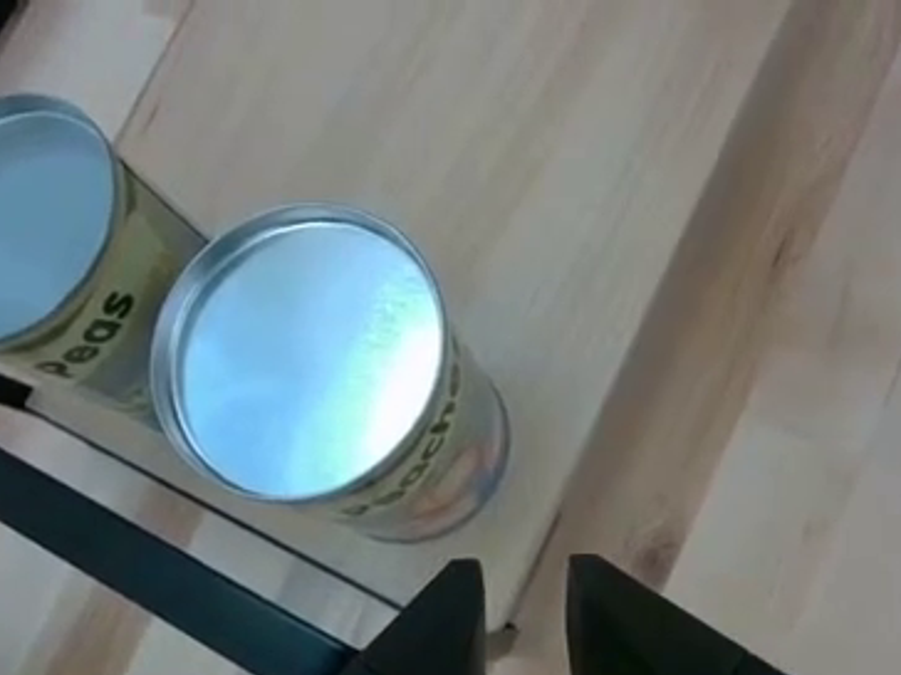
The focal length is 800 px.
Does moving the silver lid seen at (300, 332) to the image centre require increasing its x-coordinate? yes
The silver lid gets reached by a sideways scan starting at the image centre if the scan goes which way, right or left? left
